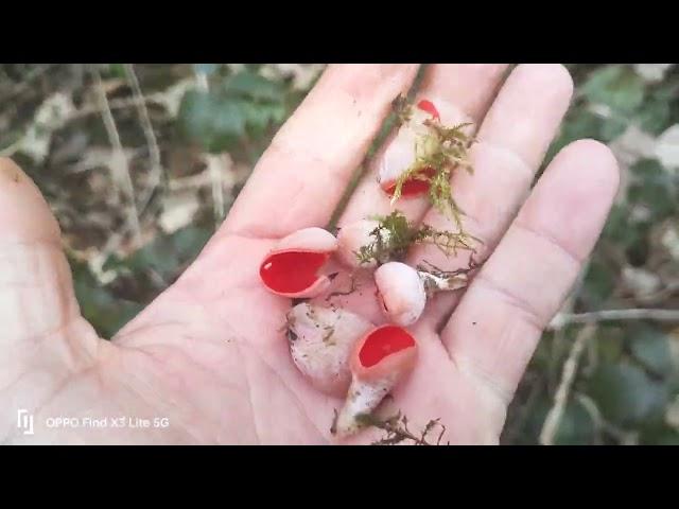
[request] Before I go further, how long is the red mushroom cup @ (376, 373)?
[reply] Approx. 1.2 inches
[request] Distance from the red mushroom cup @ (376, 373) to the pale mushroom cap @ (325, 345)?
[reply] Approx. 0.6 inches
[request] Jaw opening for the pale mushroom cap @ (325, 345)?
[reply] Approx. 0.9 inches
